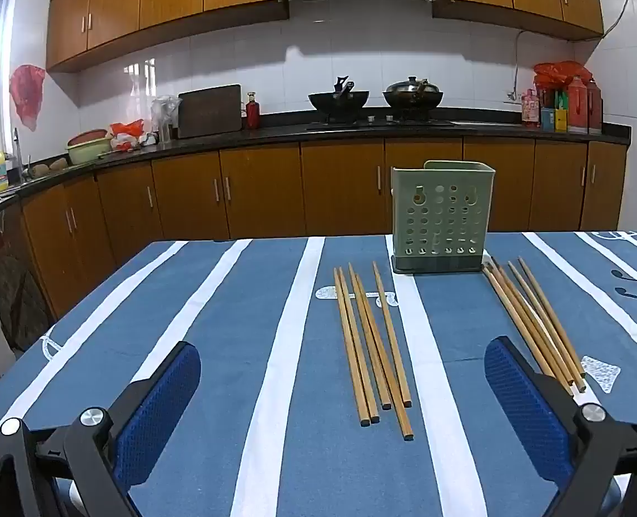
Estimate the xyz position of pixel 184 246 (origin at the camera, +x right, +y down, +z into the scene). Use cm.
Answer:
(-25.0, -2.0, 60.8)

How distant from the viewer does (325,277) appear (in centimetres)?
46.8

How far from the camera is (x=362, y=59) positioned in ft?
5.932

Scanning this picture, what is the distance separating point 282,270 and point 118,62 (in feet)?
7.729

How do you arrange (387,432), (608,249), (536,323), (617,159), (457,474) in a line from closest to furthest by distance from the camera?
(457,474)
(387,432)
(536,323)
(608,249)
(617,159)

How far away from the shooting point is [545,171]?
147.0 centimetres

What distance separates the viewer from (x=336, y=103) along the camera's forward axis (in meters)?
1.581

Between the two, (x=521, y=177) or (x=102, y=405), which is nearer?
(x=102, y=405)

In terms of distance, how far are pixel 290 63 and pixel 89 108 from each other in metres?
1.541

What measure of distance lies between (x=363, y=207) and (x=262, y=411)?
4.643ft

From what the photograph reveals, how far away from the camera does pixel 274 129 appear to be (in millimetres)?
1758

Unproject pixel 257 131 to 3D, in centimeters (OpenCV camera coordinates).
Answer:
(-33.4, -67.8, 173.6)

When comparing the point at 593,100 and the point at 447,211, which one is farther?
the point at 593,100

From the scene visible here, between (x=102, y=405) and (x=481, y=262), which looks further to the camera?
(x=481, y=262)

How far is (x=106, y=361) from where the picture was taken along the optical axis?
308 mm

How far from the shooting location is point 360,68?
1830 mm

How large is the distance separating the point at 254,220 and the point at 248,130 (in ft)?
1.927

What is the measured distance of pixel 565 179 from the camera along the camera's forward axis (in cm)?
147.6

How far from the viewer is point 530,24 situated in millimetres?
1482

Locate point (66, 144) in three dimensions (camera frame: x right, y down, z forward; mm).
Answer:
(-1833, -788, 1880)

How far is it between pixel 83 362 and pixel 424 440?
1.141 ft

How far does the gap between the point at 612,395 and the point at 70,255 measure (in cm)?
188.4

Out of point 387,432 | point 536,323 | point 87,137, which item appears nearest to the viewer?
point 387,432
